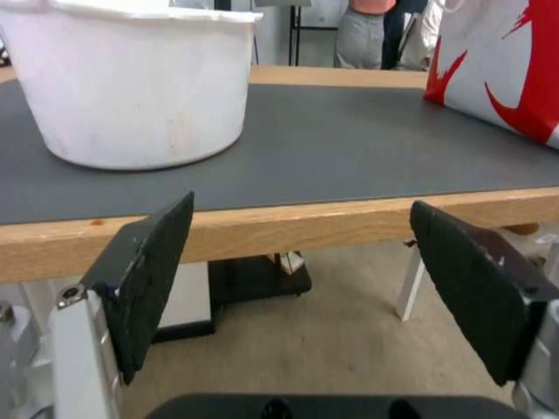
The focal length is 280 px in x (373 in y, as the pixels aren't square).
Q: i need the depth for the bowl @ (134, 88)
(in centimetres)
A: It's roughly 20.9 cm from the lens.
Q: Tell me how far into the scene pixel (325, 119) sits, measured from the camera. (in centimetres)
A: Its depth is about 40.5 cm.
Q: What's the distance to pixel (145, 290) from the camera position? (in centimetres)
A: Roughly 9.0 cm.
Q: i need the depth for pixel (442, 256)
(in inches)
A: Around 4.0 in.
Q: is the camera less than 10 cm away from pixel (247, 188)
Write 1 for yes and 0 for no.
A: 0
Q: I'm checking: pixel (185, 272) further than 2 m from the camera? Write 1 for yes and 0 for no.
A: 0
